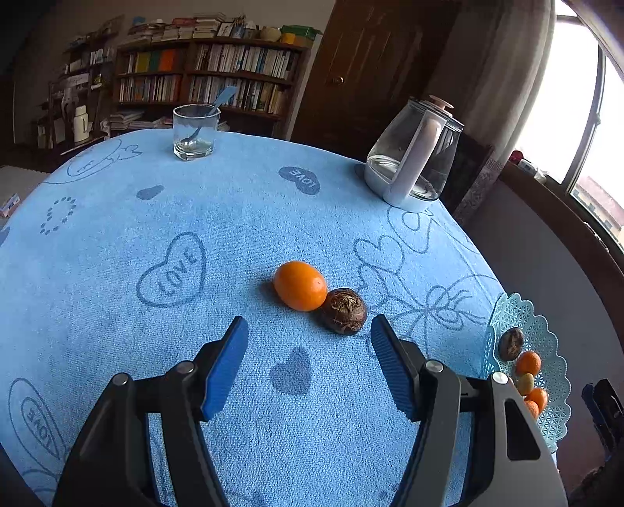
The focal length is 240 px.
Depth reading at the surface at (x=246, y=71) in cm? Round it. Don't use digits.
One hundred twenty centimetres.
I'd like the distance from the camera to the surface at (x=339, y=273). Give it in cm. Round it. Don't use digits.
Twenty-three centimetres.
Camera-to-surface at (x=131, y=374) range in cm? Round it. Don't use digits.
Eleven centimetres.
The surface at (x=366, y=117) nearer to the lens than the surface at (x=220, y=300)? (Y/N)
N.
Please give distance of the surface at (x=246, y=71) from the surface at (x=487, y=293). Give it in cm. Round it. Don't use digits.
One hundred seventy-two centimetres.
